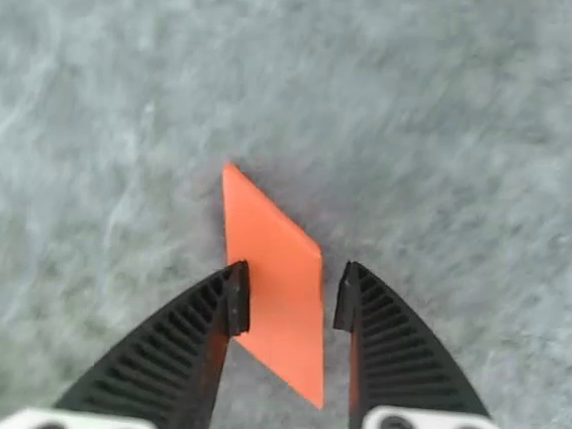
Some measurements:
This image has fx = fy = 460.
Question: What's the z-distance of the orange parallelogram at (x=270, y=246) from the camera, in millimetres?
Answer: 121

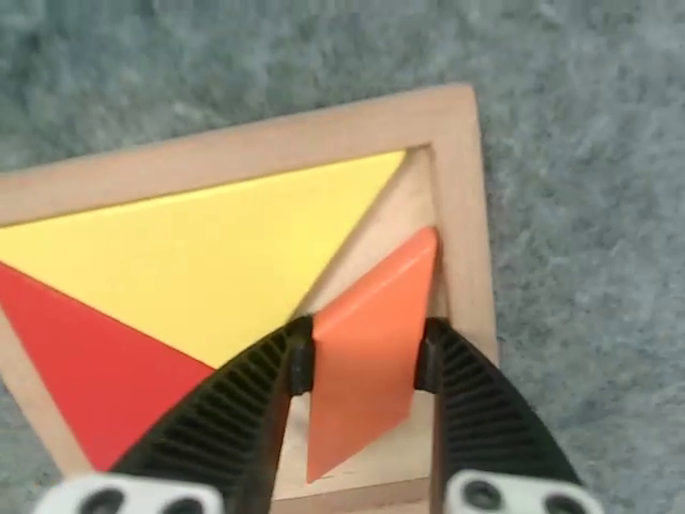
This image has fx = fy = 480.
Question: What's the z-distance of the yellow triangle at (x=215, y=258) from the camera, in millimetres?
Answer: 124

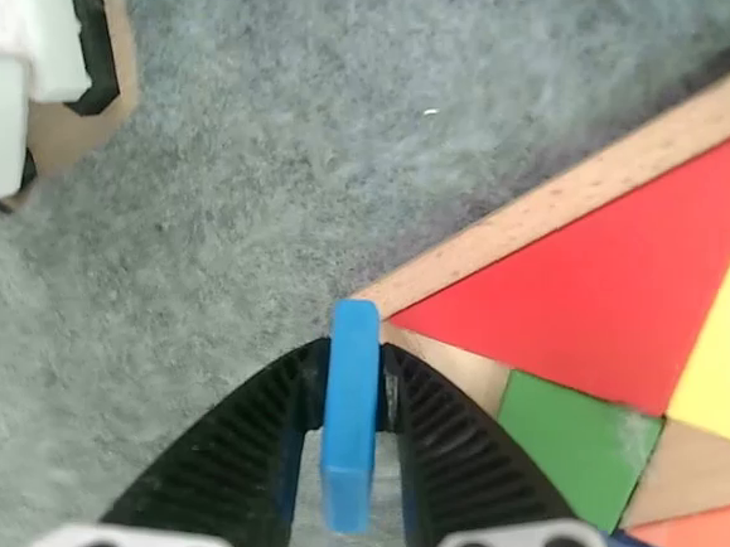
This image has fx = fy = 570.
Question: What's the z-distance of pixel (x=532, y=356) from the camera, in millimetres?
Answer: 148

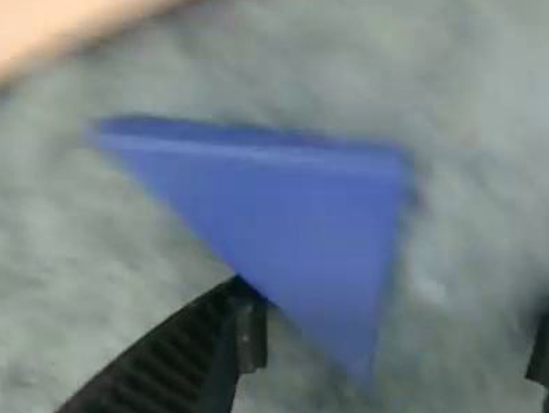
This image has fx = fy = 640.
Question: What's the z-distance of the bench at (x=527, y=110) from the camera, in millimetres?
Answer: 104

